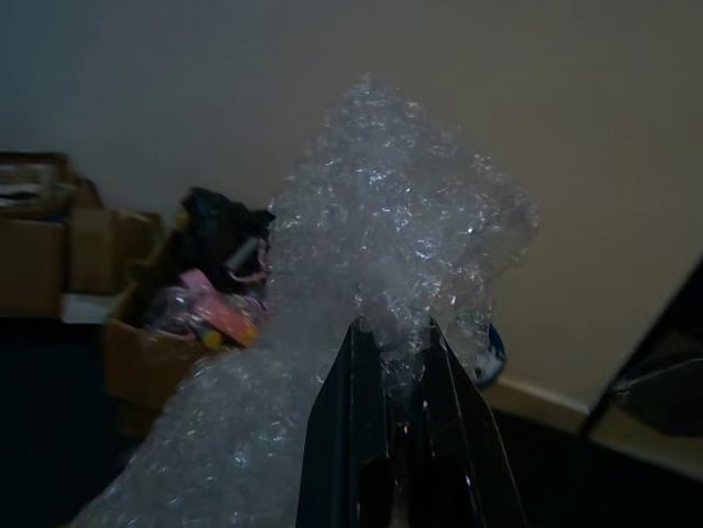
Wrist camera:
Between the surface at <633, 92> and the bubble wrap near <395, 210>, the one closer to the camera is the bubble wrap near <395, 210>.
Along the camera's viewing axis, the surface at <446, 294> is 102 millimeters out.
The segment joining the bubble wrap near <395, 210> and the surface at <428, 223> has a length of 9 millimeters.
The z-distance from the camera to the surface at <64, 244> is 1050 millimeters.
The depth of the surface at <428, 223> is 109 millimeters.
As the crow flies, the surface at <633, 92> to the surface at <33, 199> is 1282 millimeters.
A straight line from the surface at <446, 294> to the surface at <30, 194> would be 1210 millimeters long.
